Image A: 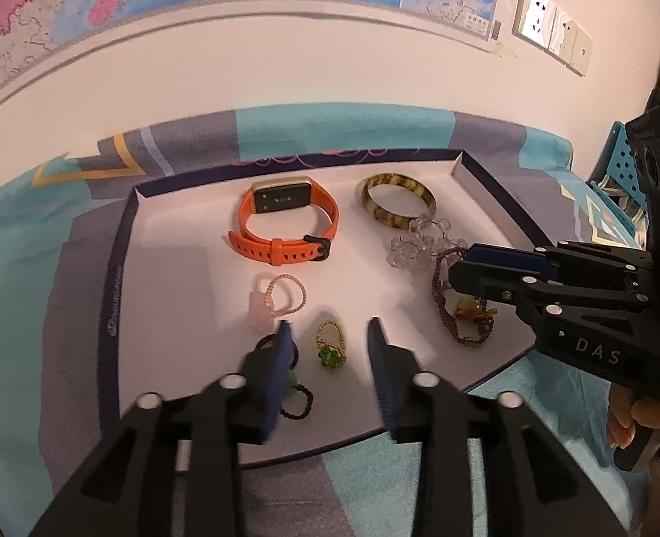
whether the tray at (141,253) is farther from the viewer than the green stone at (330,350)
yes

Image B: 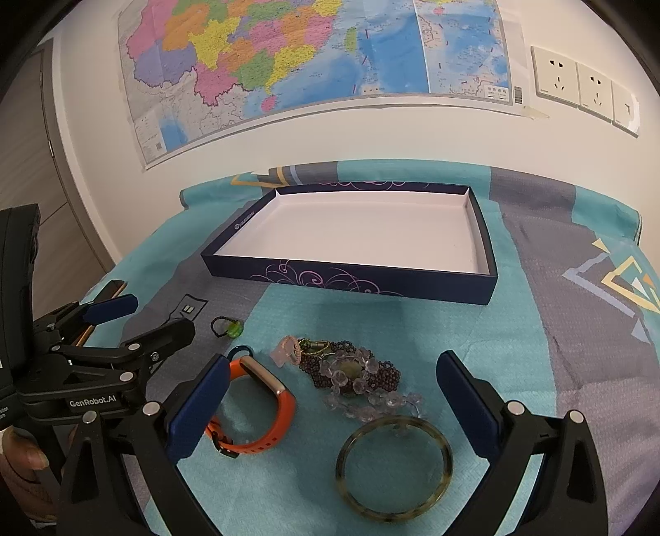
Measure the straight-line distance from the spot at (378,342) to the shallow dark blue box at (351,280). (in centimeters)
5.8 cm

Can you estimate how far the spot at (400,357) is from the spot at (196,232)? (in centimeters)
39.6 cm

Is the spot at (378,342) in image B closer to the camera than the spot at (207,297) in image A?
no

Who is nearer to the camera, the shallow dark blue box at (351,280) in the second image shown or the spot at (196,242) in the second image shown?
the shallow dark blue box at (351,280) in the second image shown

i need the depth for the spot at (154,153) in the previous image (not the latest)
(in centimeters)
21.2 cm

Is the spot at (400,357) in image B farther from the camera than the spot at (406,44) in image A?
no

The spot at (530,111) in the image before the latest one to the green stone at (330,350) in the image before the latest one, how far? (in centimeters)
47.9 cm

